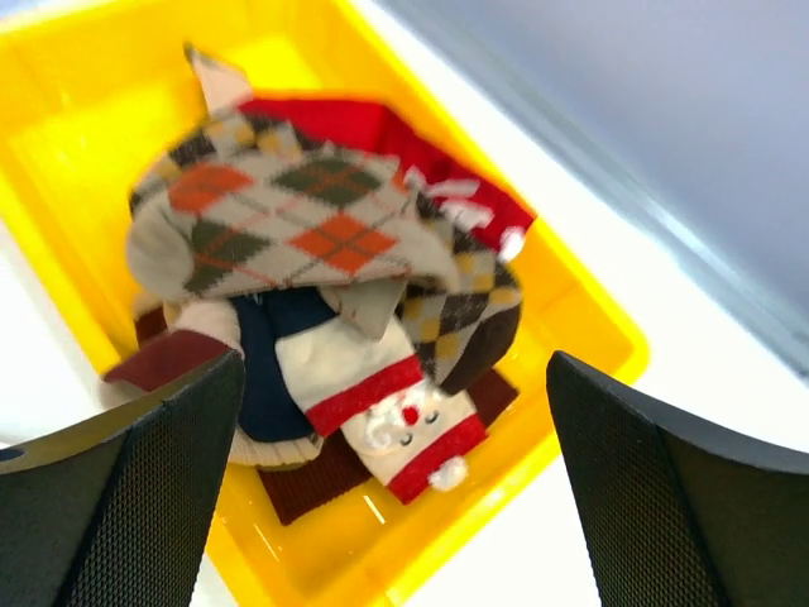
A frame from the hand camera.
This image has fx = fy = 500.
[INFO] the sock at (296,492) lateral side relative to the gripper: left
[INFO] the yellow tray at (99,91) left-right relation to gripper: left
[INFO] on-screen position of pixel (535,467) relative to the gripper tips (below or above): below
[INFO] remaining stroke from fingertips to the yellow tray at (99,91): 23.9 cm
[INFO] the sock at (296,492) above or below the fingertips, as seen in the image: below
